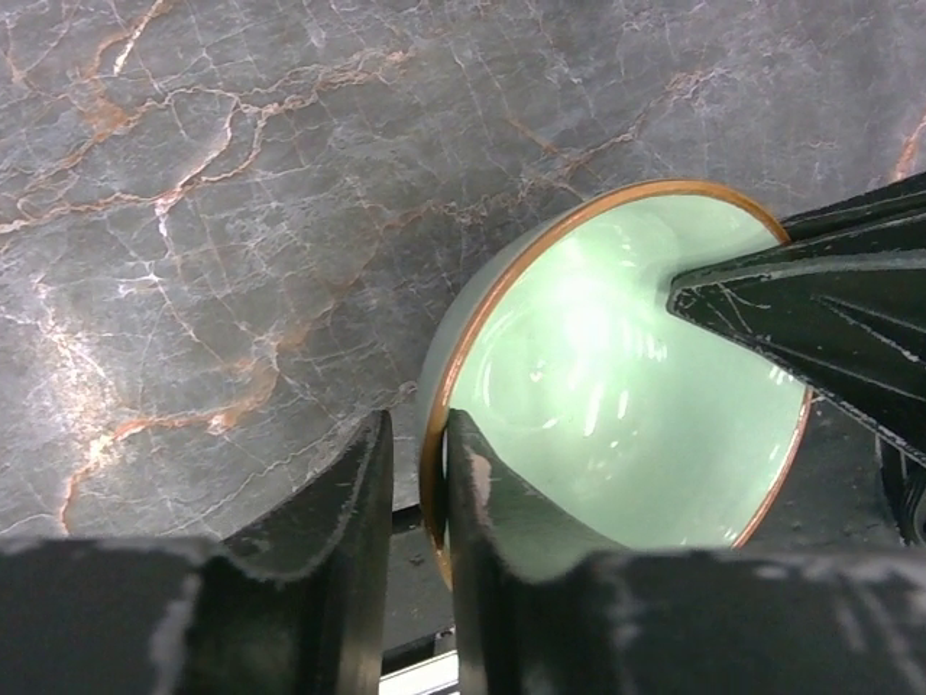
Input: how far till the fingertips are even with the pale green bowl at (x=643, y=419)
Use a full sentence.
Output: The forward distance from the fingertips along the gripper's pointing direction to the pale green bowl is 2.4 centimeters.
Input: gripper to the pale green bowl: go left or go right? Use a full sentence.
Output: Relative to my fingers, the pale green bowl is on my right.
